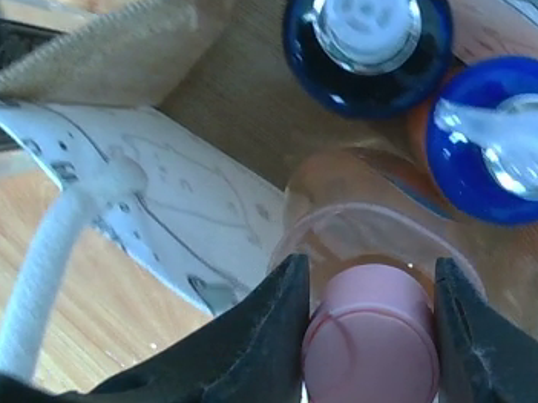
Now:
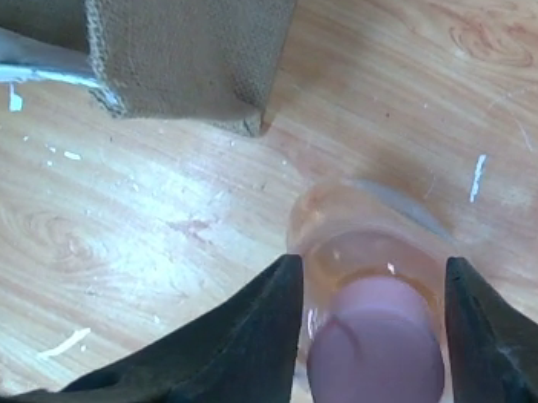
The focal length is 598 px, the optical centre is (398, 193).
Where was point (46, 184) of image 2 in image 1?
hidden
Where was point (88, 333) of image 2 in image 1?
out of view
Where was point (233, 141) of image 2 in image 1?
hidden
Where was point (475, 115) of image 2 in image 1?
out of view
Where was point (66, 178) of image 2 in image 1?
hidden
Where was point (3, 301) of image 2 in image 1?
hidden
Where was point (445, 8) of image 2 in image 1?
out of view
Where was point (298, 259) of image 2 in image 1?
on the gripper
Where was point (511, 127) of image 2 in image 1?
out of view
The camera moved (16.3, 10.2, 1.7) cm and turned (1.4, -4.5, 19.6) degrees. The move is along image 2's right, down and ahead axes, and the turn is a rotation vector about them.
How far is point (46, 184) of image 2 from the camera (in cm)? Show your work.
In image 1: hidden, so can't triangulate
Depth ≈ 32.4 cm
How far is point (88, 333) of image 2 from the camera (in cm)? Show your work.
In image 1: out of view, so can't triangulate
Depth ≈ 33.3 cm
